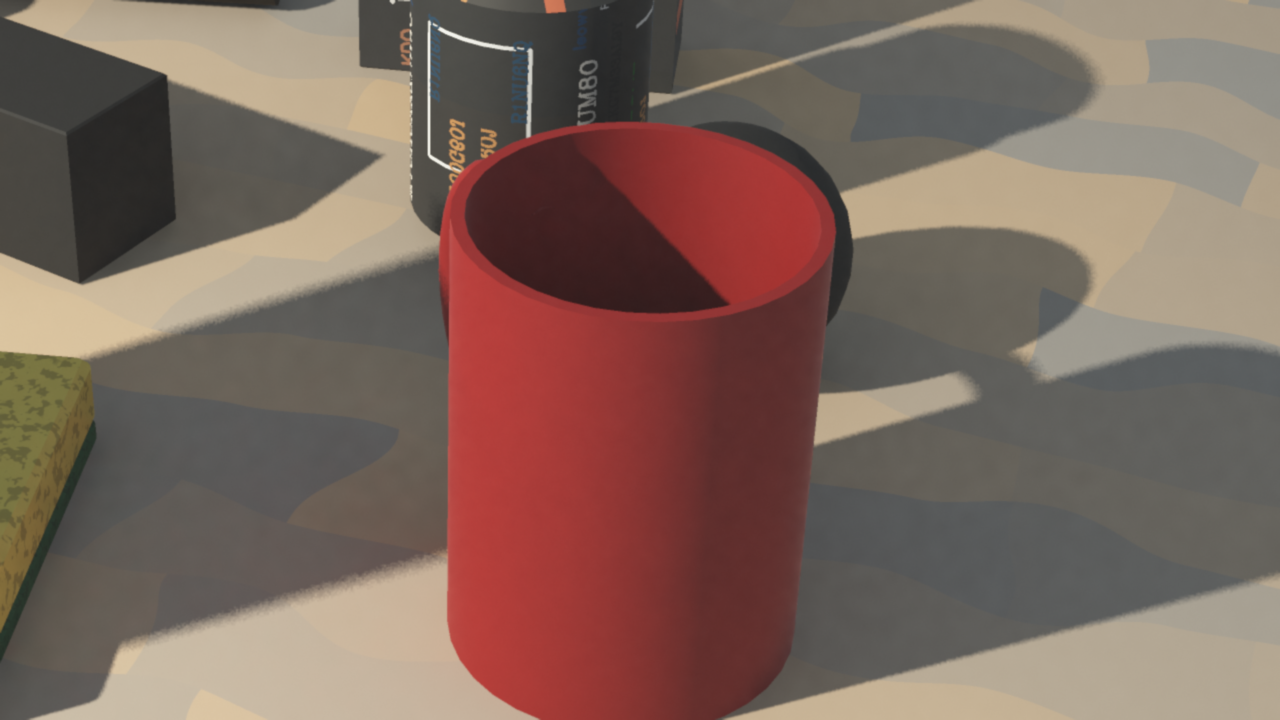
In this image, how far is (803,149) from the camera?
67.9 cm

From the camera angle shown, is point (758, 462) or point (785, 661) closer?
point (758, 462)

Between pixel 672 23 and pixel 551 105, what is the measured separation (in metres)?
0.118

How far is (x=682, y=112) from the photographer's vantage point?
81.5cm

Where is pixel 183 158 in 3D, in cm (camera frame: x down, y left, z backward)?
(-6.0, 13.5, -77.7)

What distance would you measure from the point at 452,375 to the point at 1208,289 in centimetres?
27.3

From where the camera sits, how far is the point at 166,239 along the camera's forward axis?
740 millimetres

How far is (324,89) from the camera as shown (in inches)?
32.15

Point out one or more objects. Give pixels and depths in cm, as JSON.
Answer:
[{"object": "mug", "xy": [630, 421], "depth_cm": 53.1}]

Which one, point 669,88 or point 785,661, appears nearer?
point 785,661

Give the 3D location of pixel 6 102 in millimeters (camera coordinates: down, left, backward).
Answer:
(-69, 170, -703)

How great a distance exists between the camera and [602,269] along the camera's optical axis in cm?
60.1

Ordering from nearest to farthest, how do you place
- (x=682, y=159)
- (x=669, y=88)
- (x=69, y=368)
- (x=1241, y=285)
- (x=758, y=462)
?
(x=758, y=462)
(x=682, y=159)
(x=69, y=368)
(x=1241, y=285)
(x=669, y=88)

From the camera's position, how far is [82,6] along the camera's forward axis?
855mm

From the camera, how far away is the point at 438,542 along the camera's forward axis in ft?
2.073

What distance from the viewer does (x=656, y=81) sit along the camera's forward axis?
822 mm

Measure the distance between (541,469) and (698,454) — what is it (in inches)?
1.30
